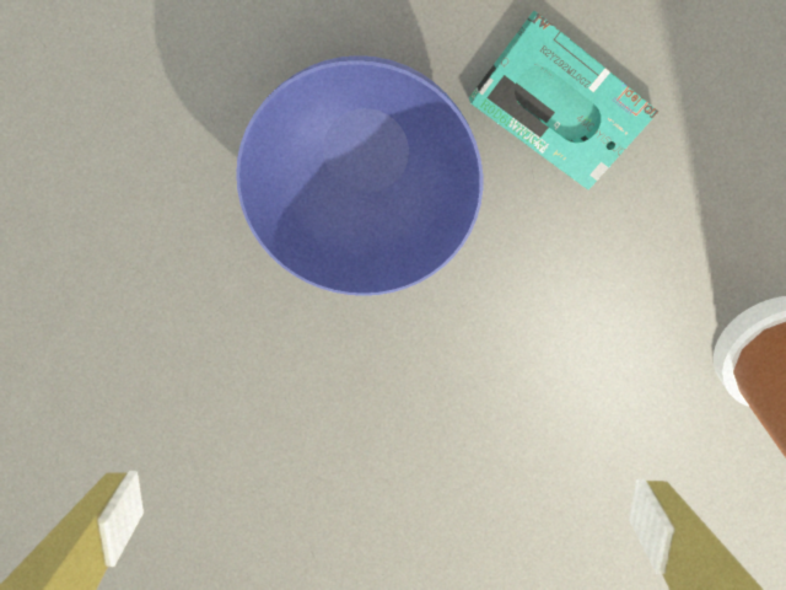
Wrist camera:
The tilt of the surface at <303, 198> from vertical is 47°.
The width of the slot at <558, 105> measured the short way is 2.6 centimetres.
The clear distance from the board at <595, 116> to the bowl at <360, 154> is 2.0 centimetres.
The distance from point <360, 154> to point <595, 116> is 14.5 centimetres.
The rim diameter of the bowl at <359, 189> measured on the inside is 13.0 centimetres.
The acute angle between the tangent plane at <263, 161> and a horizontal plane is 64°.
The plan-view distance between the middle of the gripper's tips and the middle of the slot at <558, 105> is 9.4 centimetres.
